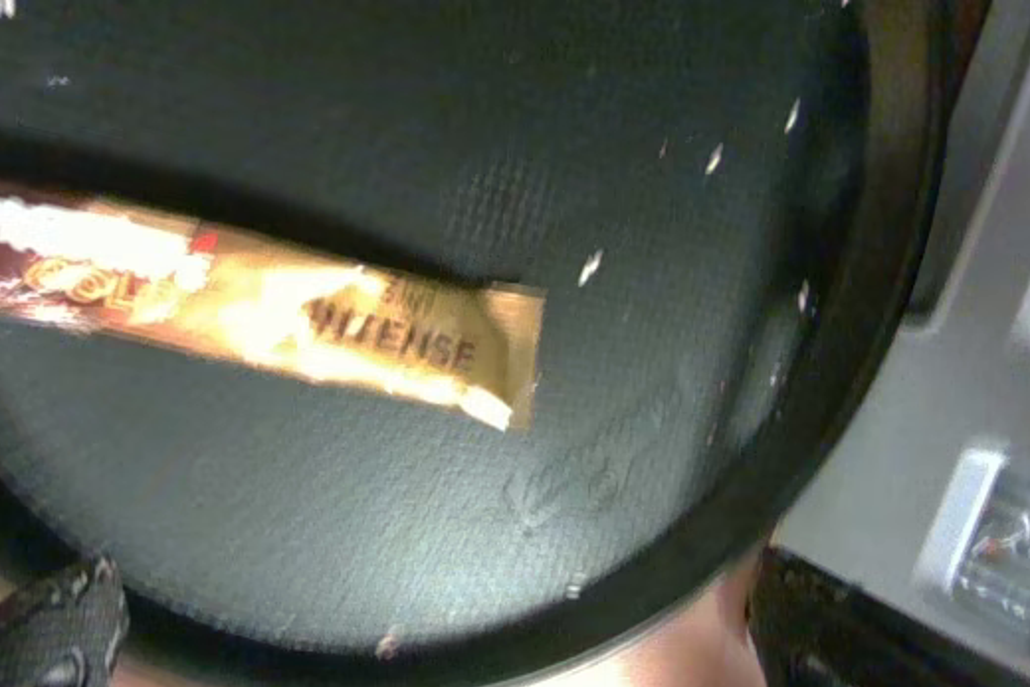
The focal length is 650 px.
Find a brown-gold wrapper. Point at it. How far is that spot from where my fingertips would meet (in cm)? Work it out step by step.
Where the fingertips would meet: pixel (434, 585), depth ≈ 9.5 cm
Brown-gold wrapper: pixel (94, 266), depth ≈ 15.9 cm
Forward = object depth - fingertip depth = 15.9 - 9.5 = 6.4 cm
Right of the fingertips ≈ -8.5 cm
Down from the fingertips ≈ -5.7 cm
Straight-line distance = √(forward² + right² + down²) = √(6.4² + (-8.5)² + (-5.7)²) = 12.1 cm
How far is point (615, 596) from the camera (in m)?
0.270
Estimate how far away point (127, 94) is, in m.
0.169
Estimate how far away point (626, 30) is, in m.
0.214
